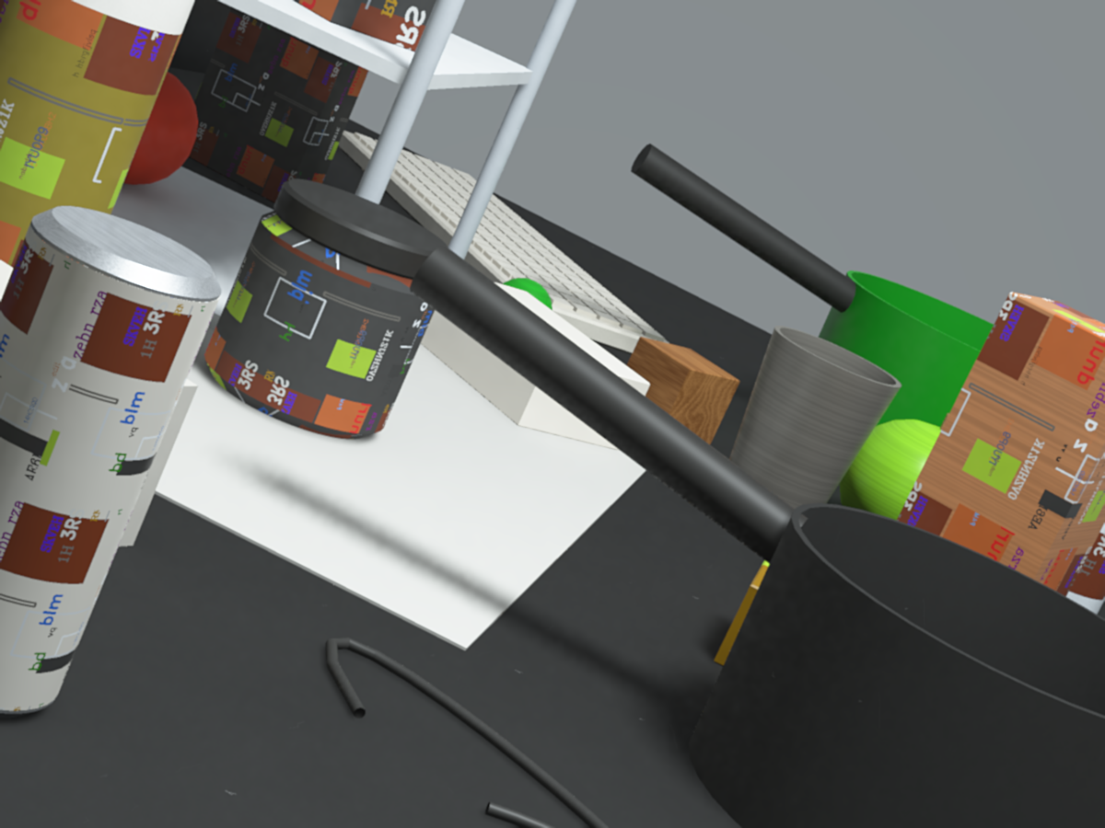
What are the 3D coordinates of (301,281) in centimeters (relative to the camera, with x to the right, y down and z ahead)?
(-11.1, -5.9, 94.1)

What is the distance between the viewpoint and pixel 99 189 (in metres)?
0.852

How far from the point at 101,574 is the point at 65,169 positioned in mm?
297

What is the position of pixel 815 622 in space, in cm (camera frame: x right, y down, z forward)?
(9.0, 7.1, 72.8)

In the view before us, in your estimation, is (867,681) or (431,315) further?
(431,315)

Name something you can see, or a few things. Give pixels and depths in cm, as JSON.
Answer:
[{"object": "jar", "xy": [324, 312], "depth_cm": 94.1}, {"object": "cube", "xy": [684, 385], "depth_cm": 125.1}]

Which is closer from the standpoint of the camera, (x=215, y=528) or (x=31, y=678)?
(x=31, y=678)

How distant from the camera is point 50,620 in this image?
57.4 cm

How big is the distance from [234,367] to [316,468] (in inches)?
2.92

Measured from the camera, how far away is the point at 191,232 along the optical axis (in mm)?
1205

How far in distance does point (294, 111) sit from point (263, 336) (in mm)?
511

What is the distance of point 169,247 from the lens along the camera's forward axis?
0.579 meters

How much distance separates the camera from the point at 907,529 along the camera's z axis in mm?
846

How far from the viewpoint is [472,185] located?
1790 mm

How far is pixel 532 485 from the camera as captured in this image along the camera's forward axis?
1.039 metres

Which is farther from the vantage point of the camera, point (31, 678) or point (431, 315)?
point (431, 315)

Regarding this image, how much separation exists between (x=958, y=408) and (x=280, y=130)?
0.625 meters

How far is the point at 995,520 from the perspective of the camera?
0.956 m
